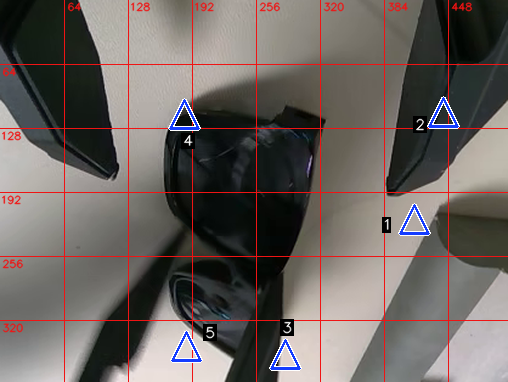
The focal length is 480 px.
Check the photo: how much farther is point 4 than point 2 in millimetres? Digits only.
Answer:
74
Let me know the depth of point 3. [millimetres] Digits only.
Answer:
264
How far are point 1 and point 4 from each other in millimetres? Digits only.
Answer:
99
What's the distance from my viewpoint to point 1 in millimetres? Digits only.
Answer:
188
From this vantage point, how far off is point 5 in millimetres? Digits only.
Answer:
260
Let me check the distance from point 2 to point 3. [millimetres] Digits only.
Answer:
210
